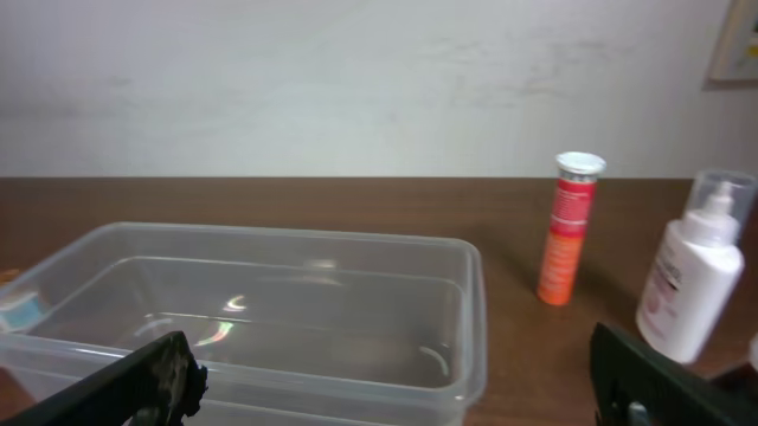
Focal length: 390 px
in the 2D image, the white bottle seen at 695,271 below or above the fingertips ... Above
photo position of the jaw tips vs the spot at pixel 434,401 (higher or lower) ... Higher
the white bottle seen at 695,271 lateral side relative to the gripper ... Right
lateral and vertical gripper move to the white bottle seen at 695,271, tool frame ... 21.0 centimetres to the right, then 6.9 centimetres down
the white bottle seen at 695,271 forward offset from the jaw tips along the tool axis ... 14.1 centimetres
